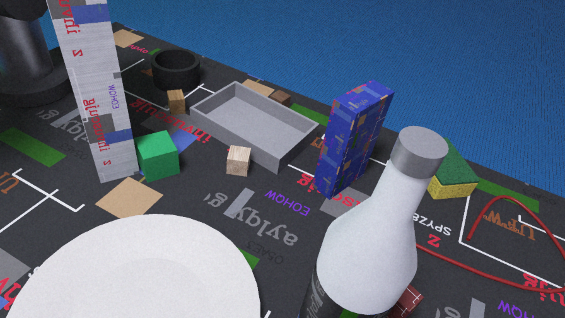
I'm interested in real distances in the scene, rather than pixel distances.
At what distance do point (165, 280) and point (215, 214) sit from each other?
117mm

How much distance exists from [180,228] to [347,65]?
2.027 m

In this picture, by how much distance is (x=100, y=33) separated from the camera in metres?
0.424

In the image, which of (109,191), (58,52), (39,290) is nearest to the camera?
(39,290)

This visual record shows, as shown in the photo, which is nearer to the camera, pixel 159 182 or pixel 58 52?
pixel 159 182

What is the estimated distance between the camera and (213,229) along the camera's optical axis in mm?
500

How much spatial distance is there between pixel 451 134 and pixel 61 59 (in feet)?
5.810

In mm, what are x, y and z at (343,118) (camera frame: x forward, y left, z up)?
(498, -79, 53)

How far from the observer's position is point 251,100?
73.5cm

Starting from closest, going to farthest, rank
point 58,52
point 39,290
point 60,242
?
1. point 39,290
2. point 60,242
3. point 58,52

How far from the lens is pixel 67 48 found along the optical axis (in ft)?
1.369

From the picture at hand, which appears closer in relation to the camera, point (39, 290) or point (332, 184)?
point (39, 290)

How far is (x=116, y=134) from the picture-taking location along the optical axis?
52.0 centimetres

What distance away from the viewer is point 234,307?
1.438ft

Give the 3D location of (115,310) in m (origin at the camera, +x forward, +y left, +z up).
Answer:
(0.428, 0.187, -0.170)

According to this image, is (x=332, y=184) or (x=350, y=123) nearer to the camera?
(x=350, y=123)

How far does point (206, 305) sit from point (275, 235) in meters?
0.134

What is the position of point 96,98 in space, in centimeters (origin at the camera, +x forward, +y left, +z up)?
(47.2, 22.9, 7.4)

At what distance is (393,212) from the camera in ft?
0.836

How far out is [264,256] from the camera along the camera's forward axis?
506 millimetres

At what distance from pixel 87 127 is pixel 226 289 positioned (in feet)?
0.886

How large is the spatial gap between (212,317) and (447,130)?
1821mm

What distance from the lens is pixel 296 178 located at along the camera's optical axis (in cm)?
61.7
